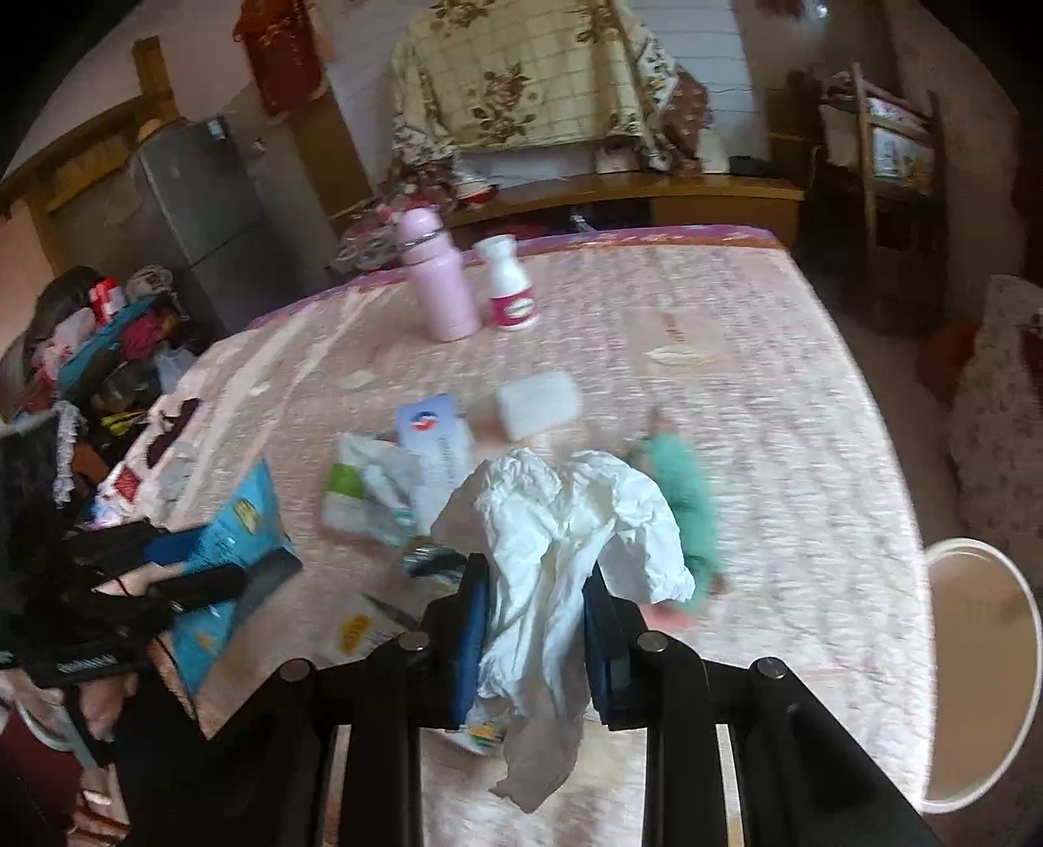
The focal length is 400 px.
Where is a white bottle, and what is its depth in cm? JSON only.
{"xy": [509, 284], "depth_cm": 41.0}
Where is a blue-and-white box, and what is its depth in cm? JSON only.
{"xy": [435, 434], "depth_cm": 28.9}
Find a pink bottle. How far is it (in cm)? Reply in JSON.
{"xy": [438, 284], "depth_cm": 41.6}
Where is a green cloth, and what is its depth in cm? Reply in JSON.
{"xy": [686, 481], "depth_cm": 20.6}
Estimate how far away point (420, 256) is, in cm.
39.0
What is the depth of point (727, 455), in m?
0.260
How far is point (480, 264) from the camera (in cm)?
66.2
